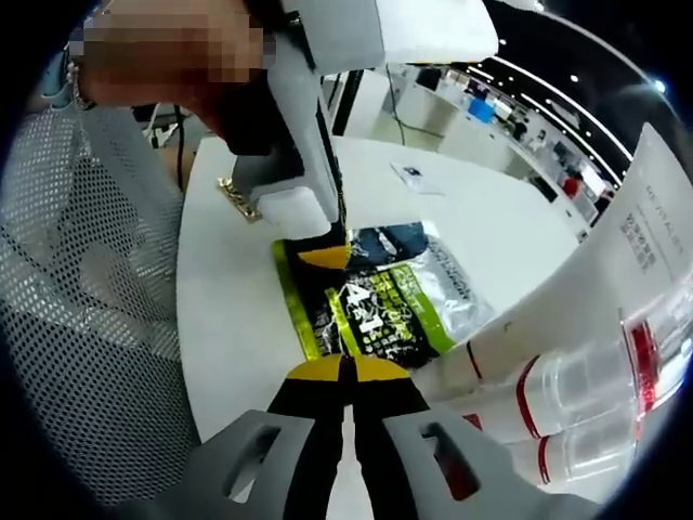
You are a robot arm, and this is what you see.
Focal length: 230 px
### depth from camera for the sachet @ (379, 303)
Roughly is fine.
Roughly 150 millimeters

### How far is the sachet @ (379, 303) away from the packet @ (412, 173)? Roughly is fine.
Roughly 222 millimeters

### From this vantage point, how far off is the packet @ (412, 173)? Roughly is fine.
Roughly 301 millimeters

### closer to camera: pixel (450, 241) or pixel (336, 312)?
Pixel (336, 312)

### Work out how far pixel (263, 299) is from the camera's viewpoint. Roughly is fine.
Roughly 132 millimeters

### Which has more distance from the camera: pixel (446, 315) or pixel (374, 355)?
Pixel (446, 315)

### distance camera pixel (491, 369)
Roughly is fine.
Roughly 93 millimeters

